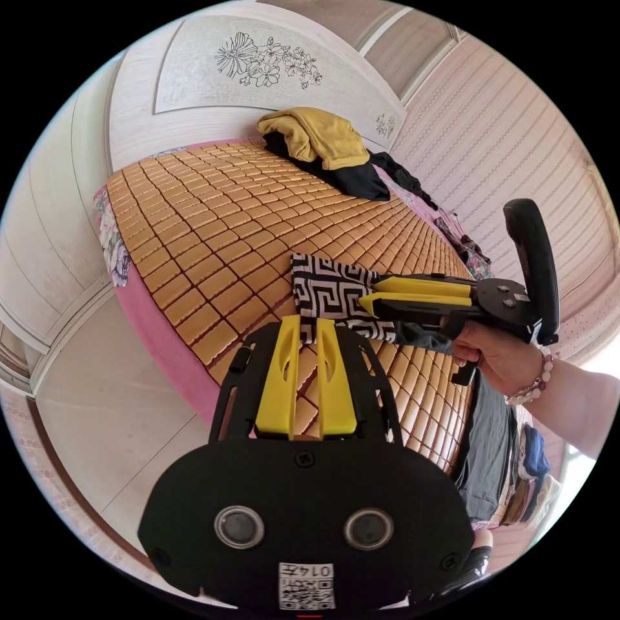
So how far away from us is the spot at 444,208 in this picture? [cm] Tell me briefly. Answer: In camera coordinates, the spot at 444,208 has a depth of 117.9 cm.
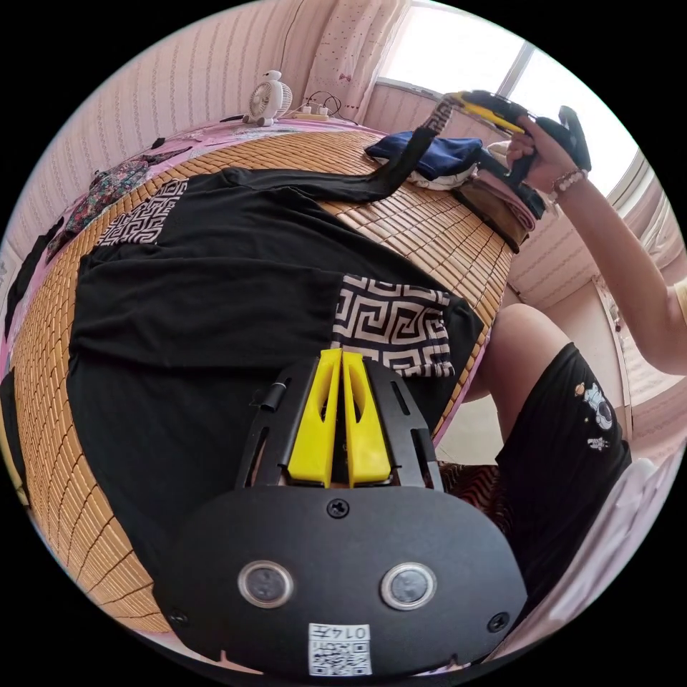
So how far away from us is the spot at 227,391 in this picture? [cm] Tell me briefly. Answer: In camera coordinates, the spot at 227,391 has a depth of 13.5 cm.
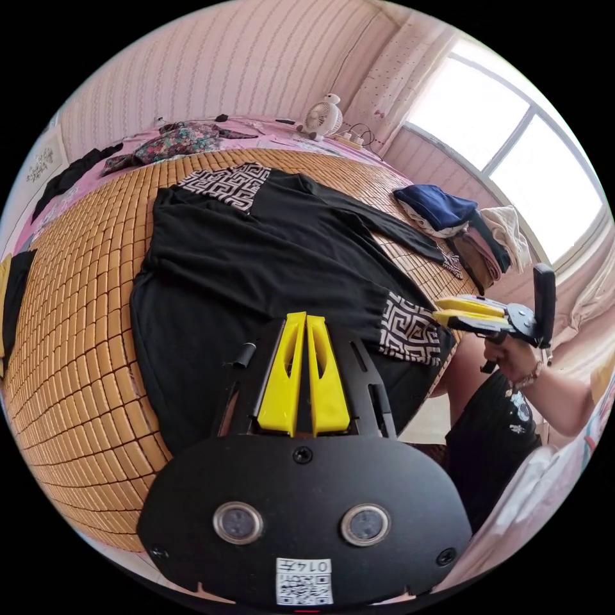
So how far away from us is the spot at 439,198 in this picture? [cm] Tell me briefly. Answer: In camera coordinates, the spot at 439,198 has a depth of 47.0 cm.
